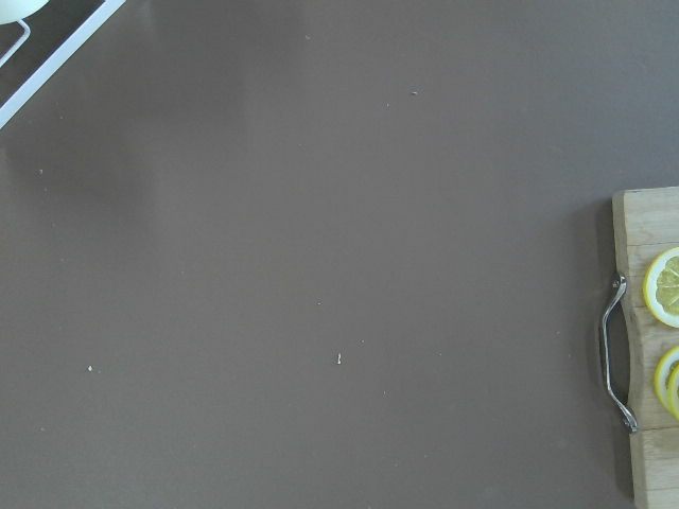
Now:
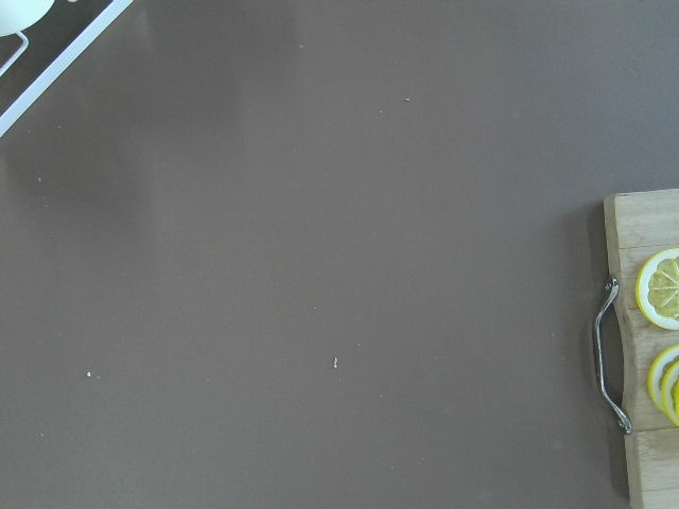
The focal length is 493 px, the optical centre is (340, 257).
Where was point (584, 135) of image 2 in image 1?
[592, 130]
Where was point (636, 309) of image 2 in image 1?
[643, 307]
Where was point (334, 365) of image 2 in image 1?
[338, 361]
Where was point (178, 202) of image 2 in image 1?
[181, 195]
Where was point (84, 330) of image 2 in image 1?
[85, 324]
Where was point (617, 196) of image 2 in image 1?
[626, 193]
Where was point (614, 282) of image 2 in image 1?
[622, 280]
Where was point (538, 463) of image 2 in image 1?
[542, 462]
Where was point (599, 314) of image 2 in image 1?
[606, 312]
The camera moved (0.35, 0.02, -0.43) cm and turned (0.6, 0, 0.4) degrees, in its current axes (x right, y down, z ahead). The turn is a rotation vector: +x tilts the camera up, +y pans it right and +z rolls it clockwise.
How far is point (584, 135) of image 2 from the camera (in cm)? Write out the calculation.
In image 1: (592, 130)
Lens distortion: small
Corrected for the turn = (592, 130) rotated by (-0.6, 0, -0.4) degrees = (590, 134)
Parallax in x = 590 - 584 = 6 px, too small to triangulate
Estimated depth ~ 37.6 cm
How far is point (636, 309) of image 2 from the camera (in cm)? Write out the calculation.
In image 1: (643, 307)
Lens distortion: small
Corrected for the turn = (643, 307) rotated by (-0.6, 0, -0.4) degrees = (644, 310)
Parallax in x = 644 - 636 = 8 px, too small to triangulate
Estimated depth ~ 35.7 cm
